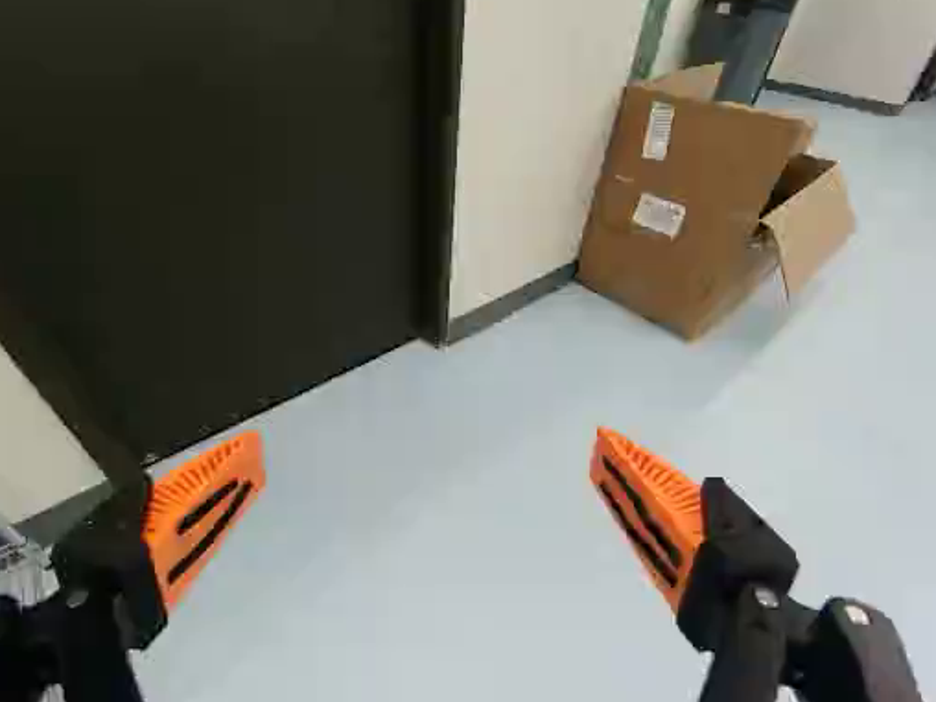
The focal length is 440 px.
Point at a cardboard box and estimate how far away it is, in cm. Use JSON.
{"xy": [710, 198], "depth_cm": 120.6}
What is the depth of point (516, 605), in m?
0.82
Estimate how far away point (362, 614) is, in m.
0.80
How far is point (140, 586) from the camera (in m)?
0.11
